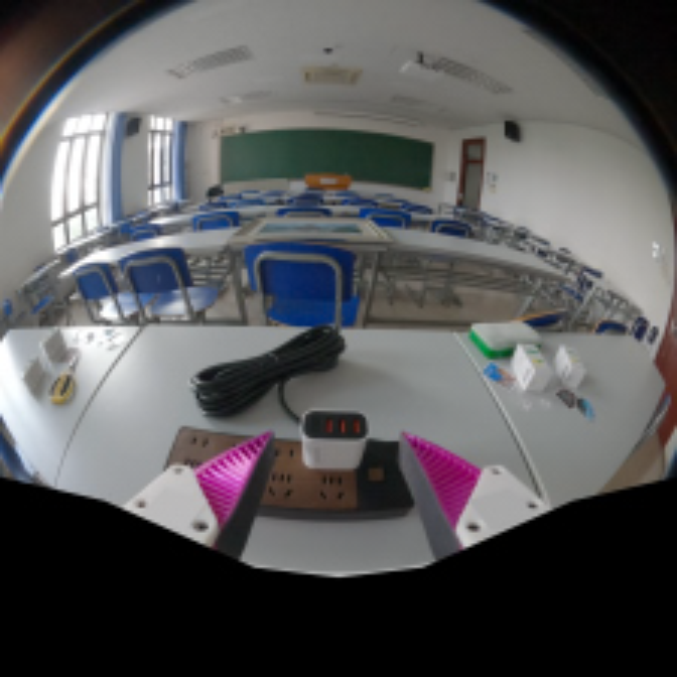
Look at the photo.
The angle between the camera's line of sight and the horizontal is 35°.
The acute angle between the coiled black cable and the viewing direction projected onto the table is 53°.
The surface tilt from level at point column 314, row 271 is 83°.
